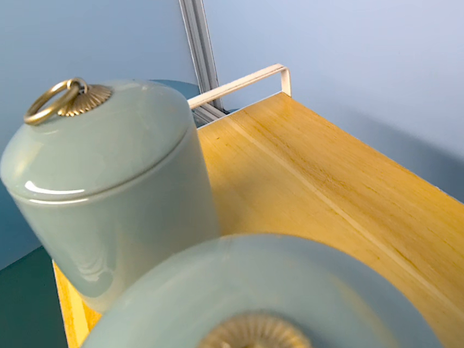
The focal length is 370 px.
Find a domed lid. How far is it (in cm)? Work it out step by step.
Pixel: (94, 138)
Endpoints: (0, 166), (185, 99)
Apparent span = √((185 − 0)² + (166 − 99)²) = 197 px
Physical span ≈ 7.1 cm
Depth = focal length × physical span ÷ apparent span = 370 × 7.1 ÷ 197 = 13.3 cm
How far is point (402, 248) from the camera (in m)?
0.168
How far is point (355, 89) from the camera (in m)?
0.451
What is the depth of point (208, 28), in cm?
66.5
